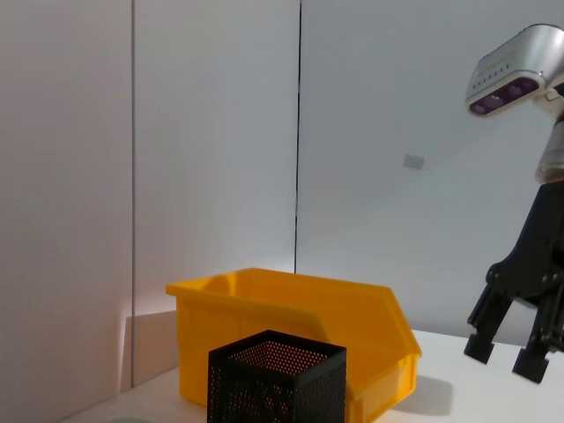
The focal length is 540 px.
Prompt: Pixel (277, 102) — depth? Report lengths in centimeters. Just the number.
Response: 85.6

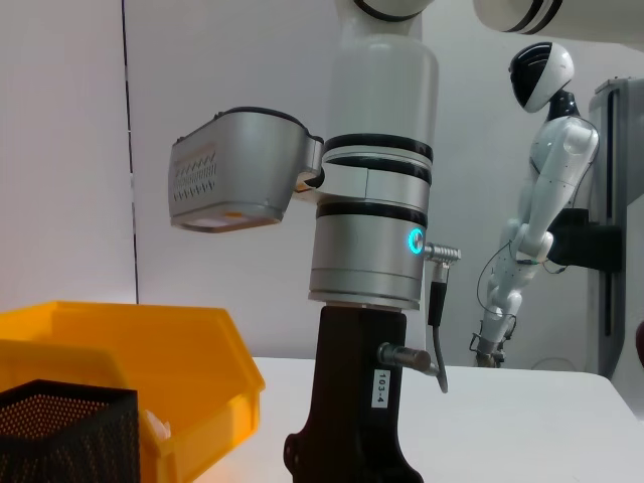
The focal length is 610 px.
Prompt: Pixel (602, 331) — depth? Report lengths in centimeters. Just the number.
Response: 176.1

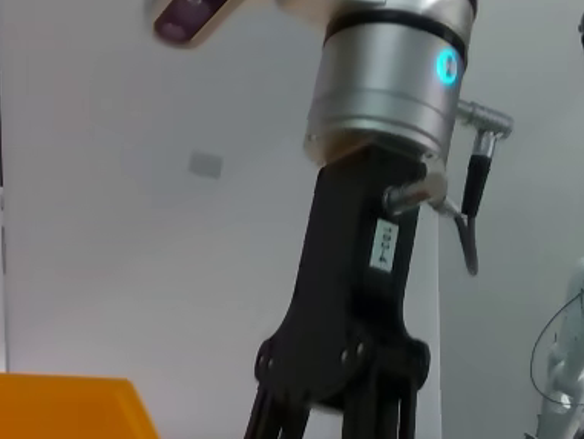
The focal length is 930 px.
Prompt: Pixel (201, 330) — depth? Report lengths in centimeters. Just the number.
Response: 83.6

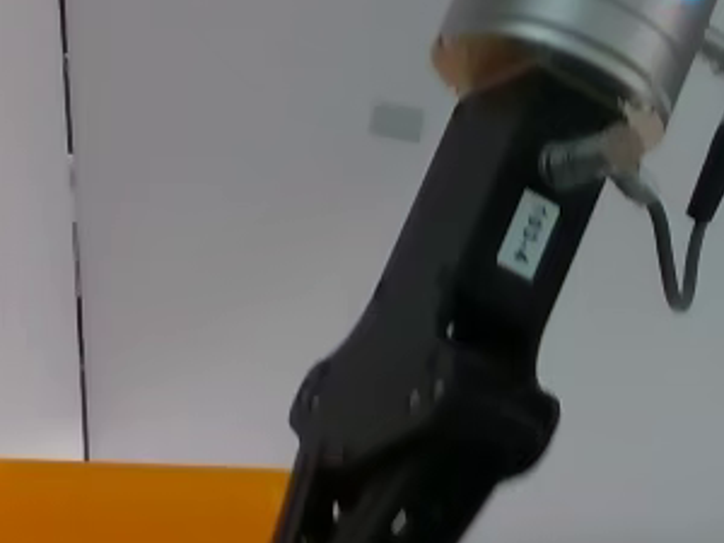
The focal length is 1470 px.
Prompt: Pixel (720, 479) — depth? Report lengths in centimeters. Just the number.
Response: 79.0

